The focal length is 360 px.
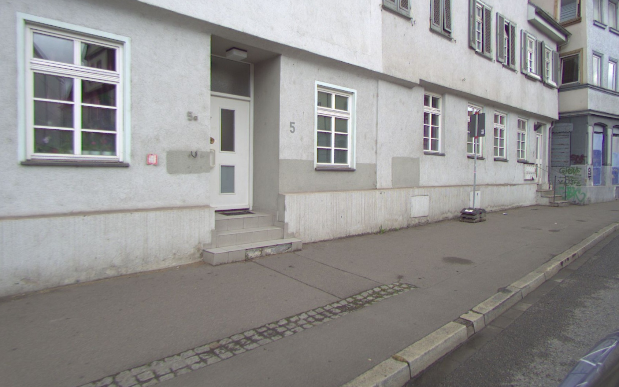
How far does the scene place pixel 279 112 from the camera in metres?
6.58

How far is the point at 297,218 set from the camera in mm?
6680

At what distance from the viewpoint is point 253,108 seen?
283 inches

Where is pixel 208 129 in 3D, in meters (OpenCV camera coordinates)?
(-1.59, -0.96, 5.67)

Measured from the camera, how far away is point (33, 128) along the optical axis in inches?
168

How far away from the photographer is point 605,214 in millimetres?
11995

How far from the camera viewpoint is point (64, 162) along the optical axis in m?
4.44

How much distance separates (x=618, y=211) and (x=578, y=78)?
20.8 feet

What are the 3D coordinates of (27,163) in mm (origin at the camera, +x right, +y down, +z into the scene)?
(-3334, -342, 4196)

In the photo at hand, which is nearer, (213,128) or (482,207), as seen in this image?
(213,128)

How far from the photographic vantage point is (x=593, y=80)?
51.2 feet

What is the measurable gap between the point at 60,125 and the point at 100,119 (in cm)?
51

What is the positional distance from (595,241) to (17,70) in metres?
10.4

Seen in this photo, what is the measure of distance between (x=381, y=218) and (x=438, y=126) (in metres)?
3.85

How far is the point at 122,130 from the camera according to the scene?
193 inches

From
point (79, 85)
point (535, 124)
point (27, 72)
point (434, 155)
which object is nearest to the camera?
point (27, 72)

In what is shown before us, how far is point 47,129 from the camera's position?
453 centimetres

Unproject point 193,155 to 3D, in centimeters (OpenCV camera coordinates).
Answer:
(-178, -56, 550)

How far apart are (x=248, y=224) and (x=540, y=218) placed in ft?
29.4

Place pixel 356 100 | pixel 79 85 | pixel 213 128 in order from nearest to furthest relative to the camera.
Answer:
1. pixel 79 85
2. pixel 213 128
3. pixel 356 100

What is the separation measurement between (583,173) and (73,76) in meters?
18.8

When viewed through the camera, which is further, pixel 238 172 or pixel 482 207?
pixel 482 207
